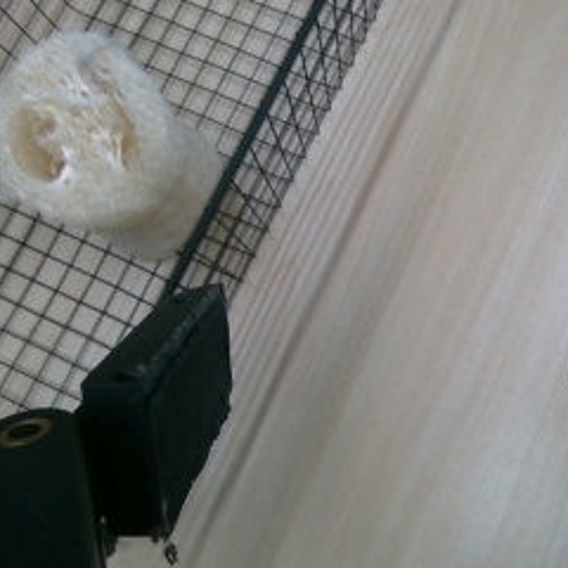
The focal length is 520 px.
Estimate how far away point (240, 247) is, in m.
0.240
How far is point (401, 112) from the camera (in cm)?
24.8
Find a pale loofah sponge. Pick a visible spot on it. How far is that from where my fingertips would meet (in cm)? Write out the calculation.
Where the fingertips would meet: pixel (403, 318), depth: about 11.4 cm
Pale loofah sponge: pixel (100, 159), depth: about 16.7 cm
Forward = object depth - fingertip depth = 16.7 - 11.4 = 5.3 cm
Right of the fingertips: about -9.4 cm
Down from the fingertips: about -4.8 cm
Distance = sqrt(forward^2 + right^2 + down^2) = sqrt(5.3^2 + (-9.4)^2 + (-4.8)^2) = 11.8 cm
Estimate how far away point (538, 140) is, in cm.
24.5
